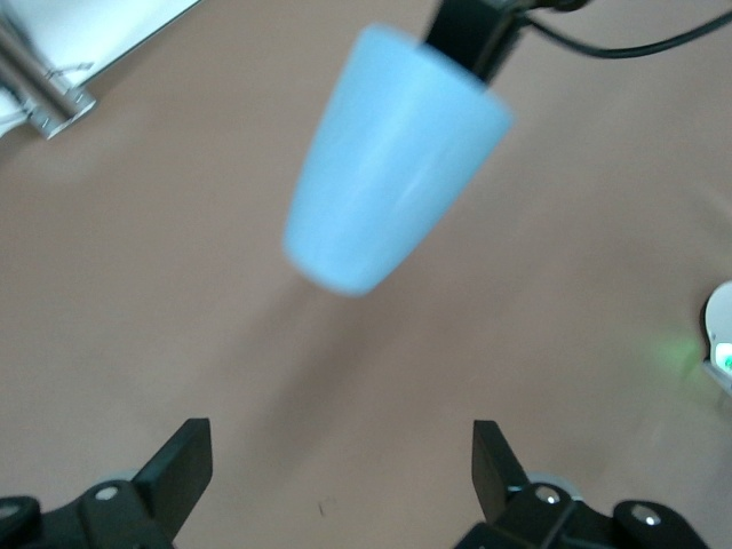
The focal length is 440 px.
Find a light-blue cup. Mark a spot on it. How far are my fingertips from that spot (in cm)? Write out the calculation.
Where the fingertips would meet: pixel (341, 447), depth: about 16.4 cm
Light-blue cup: pixel (410, 125), depth: about 26.8 cm
Ahead = object depth - fingertip depth = 26.8 - 16.4 = 10.4 cm
Right of the fingertips: about 3.5 cm
Down from the fingertips: about -15.6 cm
Straight-line distance = sqrt(ahead^2 + right^2 + down^2) = sqrt(10.4^2 + 3.5^2 + (-15.6)^2) = 19.1 cm
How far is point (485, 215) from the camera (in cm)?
70.1
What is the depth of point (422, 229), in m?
0.300
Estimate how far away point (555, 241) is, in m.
0.710
